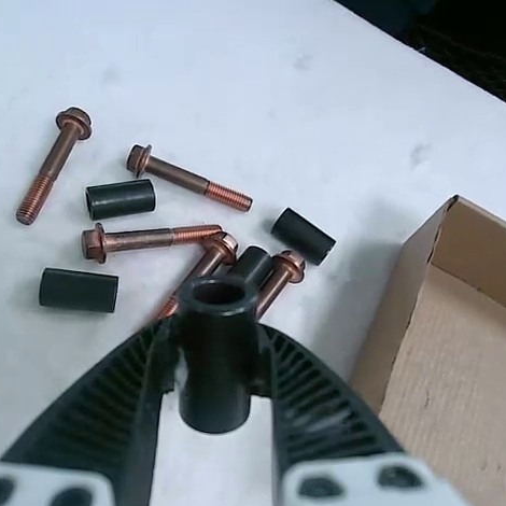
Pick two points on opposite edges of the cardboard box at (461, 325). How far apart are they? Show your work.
True size ≈ 14.8 cm
Edge pixels: (461, 197), (461, 490)
Apparent size = 490 − 197 = 293 px
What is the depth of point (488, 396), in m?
0.266
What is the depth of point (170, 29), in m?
0.359
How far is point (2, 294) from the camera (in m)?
0.231
